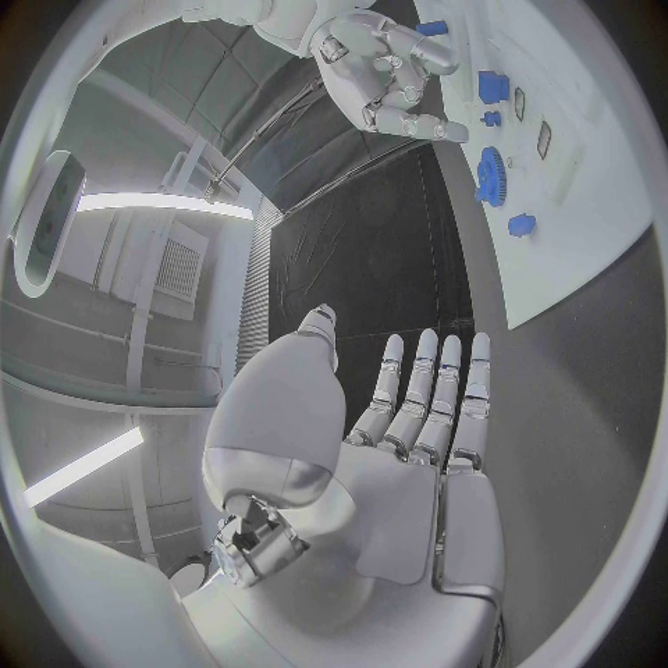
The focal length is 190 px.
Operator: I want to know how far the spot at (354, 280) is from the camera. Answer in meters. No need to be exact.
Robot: roughly 0.98 meters
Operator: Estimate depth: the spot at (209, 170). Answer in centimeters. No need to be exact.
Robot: roughly 189 centimeters
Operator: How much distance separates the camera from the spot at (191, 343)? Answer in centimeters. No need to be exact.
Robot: roughly 200 centimeters
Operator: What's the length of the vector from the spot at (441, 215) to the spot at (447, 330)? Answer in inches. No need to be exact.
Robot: roughly 16 inches
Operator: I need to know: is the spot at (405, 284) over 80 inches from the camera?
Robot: no
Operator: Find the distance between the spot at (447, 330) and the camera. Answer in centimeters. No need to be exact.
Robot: roughly 66 centimeters
